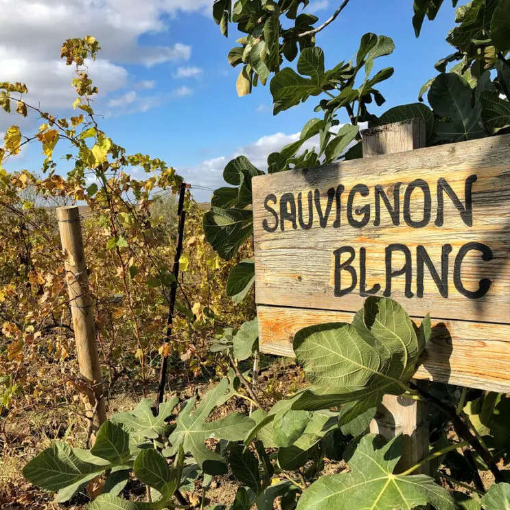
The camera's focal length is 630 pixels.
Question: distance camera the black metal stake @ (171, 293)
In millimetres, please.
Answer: 4615 mm

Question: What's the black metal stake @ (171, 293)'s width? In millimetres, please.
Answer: 47 mm

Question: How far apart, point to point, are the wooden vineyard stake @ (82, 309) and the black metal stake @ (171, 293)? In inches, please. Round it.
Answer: 32 in

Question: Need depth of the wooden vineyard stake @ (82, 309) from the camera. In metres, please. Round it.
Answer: 4.04 m

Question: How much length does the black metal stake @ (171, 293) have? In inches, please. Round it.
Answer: 67 in

